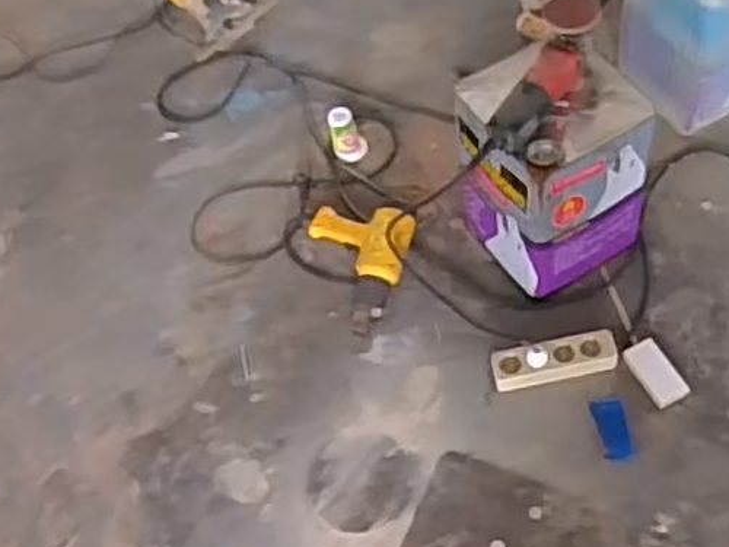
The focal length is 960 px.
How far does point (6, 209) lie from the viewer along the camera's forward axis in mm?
1947

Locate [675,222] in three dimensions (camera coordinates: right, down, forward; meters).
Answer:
(0.568, -0.093, 1.684)

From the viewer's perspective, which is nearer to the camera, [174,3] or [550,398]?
[550,398]

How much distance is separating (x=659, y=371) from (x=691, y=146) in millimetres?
501

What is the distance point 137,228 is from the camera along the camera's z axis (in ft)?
6.12

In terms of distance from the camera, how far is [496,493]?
1443mm

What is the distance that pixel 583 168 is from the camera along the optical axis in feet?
4.59

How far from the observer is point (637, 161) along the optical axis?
143.7 centimetres

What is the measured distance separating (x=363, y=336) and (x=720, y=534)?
2.111 ft

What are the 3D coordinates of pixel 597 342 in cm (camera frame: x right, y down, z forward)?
(37.9, 11.1, 152.2)

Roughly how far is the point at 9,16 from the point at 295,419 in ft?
4.01

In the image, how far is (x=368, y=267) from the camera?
1.66 m

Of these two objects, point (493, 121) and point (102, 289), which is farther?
point (102, 289)

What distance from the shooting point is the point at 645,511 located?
4.577ft

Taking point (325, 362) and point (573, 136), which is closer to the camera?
point (573, 136)

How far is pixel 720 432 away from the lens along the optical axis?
1.45 m

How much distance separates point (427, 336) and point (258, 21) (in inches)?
36.27

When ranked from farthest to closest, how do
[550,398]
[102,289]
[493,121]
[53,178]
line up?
[53,178] → [102,289] → [550,398] → [493,121]

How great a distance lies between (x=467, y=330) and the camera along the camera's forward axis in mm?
1607

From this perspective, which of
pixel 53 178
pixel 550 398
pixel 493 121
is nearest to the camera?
pixel 493 121

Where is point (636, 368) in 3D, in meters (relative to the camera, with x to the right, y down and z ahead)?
(0.438, 0.152, 1.499)

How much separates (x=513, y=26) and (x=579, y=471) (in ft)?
3.28

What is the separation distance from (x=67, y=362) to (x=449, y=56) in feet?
3.13
